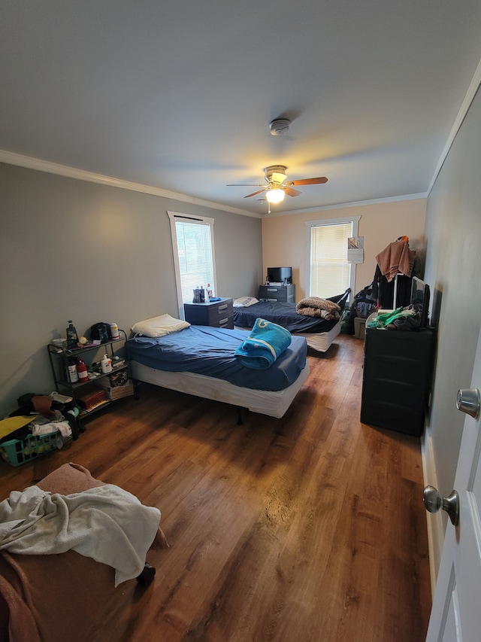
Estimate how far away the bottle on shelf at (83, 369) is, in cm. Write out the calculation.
Edge pixels: (80, 359), (84, 382)
Real size: about 22.4 cm
Apparent size = sqrt((84 - 80)^2 + (382 - 359)^2) = 23 px
Focal length: about 260 px
Depth = focal length * real size / apparent size = 260 * 22.4 / 23 = 253.2 cm
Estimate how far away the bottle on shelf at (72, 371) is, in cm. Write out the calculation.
Edge pixels: (70, 359), (74, 383)
Real size: about 23.3 cm
Apparent size = sqrt((74 - 70)^2 + (383 - 359)^2) = 24 px
Depth = focal length * real size / apparent size = 260 * 23.3 / 24 = 252.4 cm
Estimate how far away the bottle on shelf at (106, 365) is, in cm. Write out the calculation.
Edge pixels: (104, 353), (107, 373)
Real size: about 21.0 cm
Apparent size = sqrt((107 - 104)^2 + (373 - 353)^2) = 20 px
Depth = focal length * real size / apparent size = 260 * 21.0 / 20 = 273.0 cm
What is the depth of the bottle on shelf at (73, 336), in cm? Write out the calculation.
Edge pixels: (70, 320), (71, 348)
Real size: about 28.4 cm
Apparent size = sqrt((71 - 70)^2 + (348 - 320)^2) = 28 px
Depth = focal length * real size / apparent size = 260 * 28.4 / 28 = 263.7 cm
